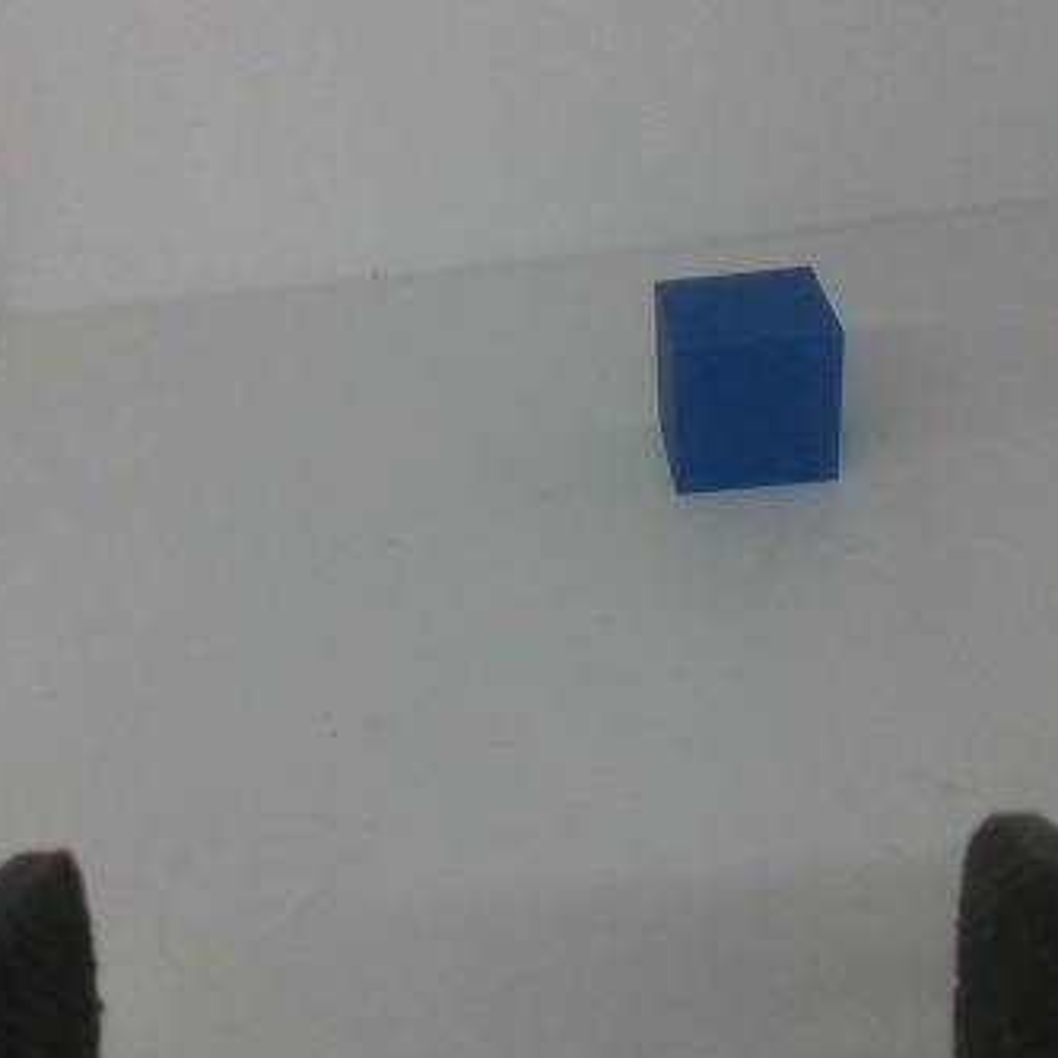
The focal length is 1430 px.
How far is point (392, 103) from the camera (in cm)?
58.5
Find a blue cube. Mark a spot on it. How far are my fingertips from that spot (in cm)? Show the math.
Where the fingertips would meet: pixel (550, 925), depth ≈ 11.9 cm
Blue cube: pixel (748, 322), depth ≈ 42.6 cm
Ahead = object depth - fingertip depth = 42.6 - 11.9 = 30.7 cm
Right of the fingertips ≈ 6.8 cm
Down from the fingertips ≈ -10.5 cm
Total distance = √(ahead² + right² + down²) = √(30.7² + 6.8² + (-10.5)²) = 33.2 cm
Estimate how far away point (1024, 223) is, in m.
0.596
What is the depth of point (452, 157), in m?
0.598
